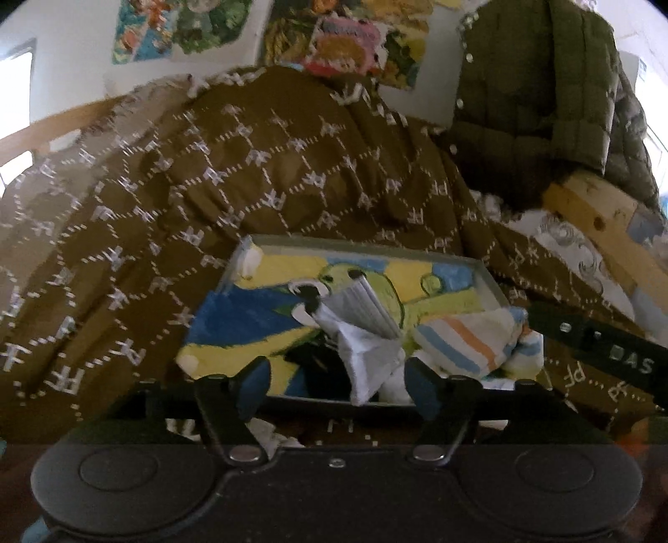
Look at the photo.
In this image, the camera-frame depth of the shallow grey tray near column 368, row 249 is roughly 459 mm.
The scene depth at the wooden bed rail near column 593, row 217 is 469 mm.
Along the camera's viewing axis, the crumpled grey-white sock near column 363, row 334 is 252 mm out.
